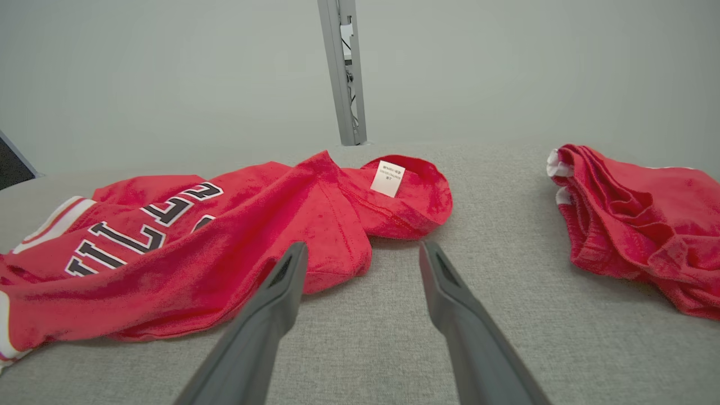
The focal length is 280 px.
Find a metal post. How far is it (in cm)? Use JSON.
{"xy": [341, 73], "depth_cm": 61.5}
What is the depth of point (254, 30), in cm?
57.0
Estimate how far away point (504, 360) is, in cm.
6.3
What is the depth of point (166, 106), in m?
0.683
